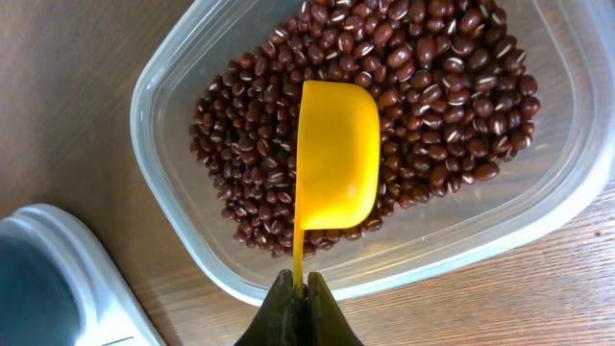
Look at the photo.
the point at [230, 147] range from camera: 14.7cm.
farther of the point at [135, 200] and the point at [269, 48]: The point at [135, 200].
estimated 3D distance, the point at [135, 200] to the point at [109, 263]: 8.0cm.
measured depth of the point at [109, 263]: 29.7cm.
the point at [251, 25] camera depth: 11.8cm.
the point at [483, 90] z-depth: 10.8cm.
